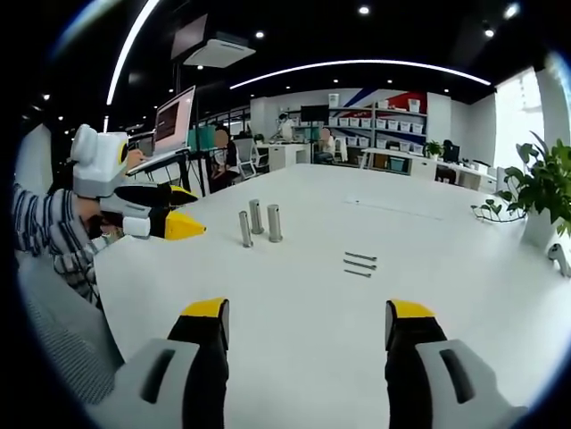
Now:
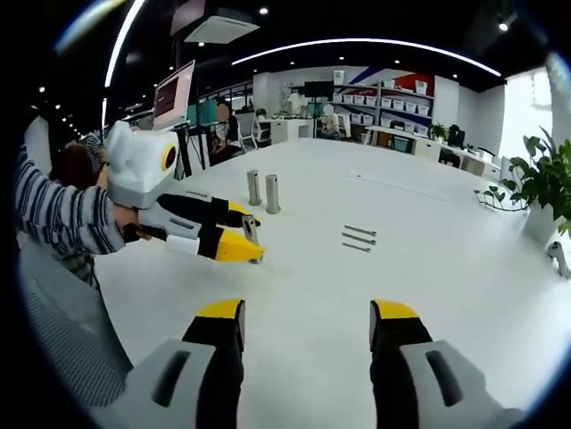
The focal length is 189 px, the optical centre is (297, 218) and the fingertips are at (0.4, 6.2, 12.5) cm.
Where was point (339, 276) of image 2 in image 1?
[341, 301]
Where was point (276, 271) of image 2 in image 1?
[279, 297]
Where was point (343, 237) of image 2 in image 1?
[344, 263]
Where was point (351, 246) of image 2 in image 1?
[353, 272]
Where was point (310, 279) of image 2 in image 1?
[313, 305]
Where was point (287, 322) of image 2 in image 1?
[292, 344]
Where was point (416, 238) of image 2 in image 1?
[415, 259]
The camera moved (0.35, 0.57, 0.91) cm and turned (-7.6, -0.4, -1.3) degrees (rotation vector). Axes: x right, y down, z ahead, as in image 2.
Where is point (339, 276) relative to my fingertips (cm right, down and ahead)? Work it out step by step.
Match in image 1: (341, 301)
Lens distortion: small
With the camera's turn undone = (341, 301) rotated by (7.6, 0.4, 1.3) degrees = (339, 274)
Disparity in y = 274 − 276 = -2 px, too small to triangulate
Estimated depth ≈ 20.5 cm
Right of the camera ≈ 4.9 cm
Down from the camera ≈ 6.7 cm
From the fingertips = (right, down, depth) − fingertips = (4.9, 6.7, 20.5) − (0.4, 6.2, 12.5) = (4.5, 0.5, 8.0) cm
Between the fingers? no
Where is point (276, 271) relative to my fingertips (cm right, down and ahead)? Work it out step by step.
Match in image 1: (279, 297)
Lens distortion: small
With the camera's turn undone = (279, 297) rotated by (7.6, 0.4, 1.3) degrees = (280, 269)
Disparity in x = 280 − 276 = 4 px, too small to triangulate
Estimated depth ≈ 21.3 cm
Right of the camera ≈ -2.4 cm
Down from the camera ≈ 6.2 cm
From the fingertips = (right, down, depth) − fingertips = (-2.4, 6.2, 21.3) − (0.4, 6.2, 12.5) = (-2.8, 0.0, 8.8) cm
Between the fingers? no
